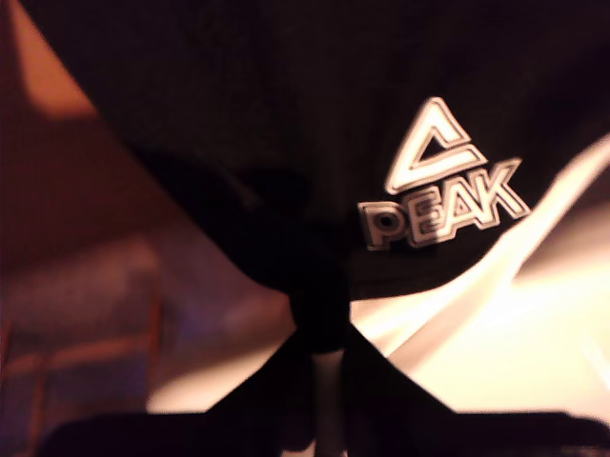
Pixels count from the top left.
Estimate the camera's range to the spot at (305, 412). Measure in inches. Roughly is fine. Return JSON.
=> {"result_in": 4}
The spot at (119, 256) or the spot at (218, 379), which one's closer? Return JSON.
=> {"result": "spot at (119, 256)"}
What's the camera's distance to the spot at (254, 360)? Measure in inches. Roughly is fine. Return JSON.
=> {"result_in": 8}
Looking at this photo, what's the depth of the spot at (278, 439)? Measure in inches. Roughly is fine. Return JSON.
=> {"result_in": 3}
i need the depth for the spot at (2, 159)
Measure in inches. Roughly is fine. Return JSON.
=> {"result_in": 4}
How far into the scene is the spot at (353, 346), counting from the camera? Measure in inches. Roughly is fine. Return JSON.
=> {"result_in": 4}
